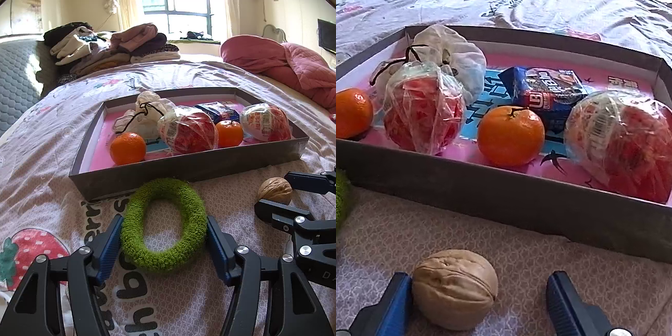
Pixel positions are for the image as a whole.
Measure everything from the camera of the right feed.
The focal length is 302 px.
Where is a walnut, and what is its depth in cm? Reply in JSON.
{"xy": [456, 290], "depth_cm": 10.3}
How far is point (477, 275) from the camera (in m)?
0.11
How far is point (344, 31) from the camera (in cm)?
41.5
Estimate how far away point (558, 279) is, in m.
0.11
